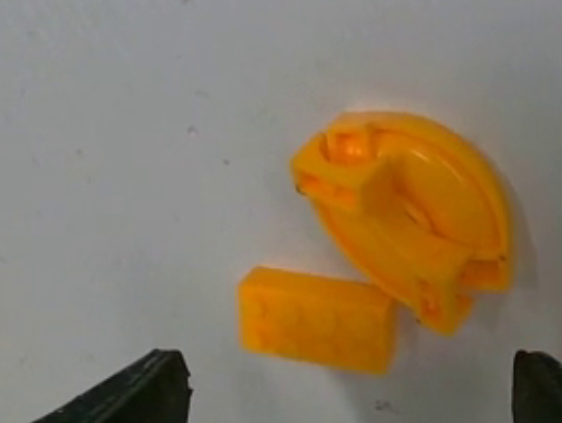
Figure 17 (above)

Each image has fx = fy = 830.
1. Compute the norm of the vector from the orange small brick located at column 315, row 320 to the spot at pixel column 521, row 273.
Somewhere around 4.2 cm.
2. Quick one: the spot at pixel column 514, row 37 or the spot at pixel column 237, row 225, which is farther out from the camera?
The spot at pixel column 237, row 225 is deeper.
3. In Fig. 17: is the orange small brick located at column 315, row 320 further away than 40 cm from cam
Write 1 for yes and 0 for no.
0
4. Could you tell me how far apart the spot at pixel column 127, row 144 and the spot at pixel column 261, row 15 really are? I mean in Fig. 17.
Somewhere around 4.2 cm.
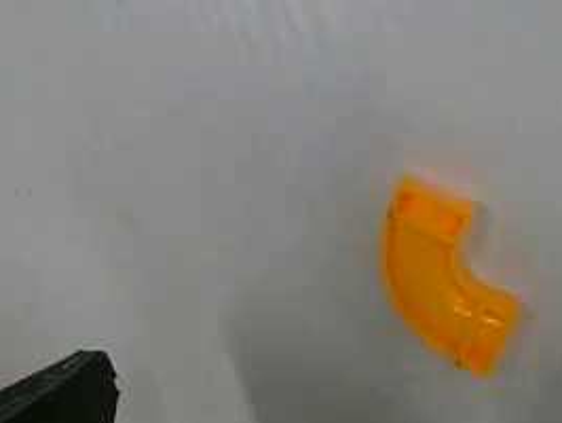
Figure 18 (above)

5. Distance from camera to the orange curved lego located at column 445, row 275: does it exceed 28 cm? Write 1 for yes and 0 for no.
0
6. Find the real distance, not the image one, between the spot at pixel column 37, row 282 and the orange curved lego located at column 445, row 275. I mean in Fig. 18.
The distance is about 9.6 cm.
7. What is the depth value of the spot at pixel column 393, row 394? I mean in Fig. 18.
The spot at pixel column 393, row 394 sits about 18.0 cm away.
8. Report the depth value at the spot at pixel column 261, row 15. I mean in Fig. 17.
It's 15.6 cm away.
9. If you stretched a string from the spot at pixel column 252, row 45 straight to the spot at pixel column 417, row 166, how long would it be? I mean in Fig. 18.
It comes to 4.1 cm.
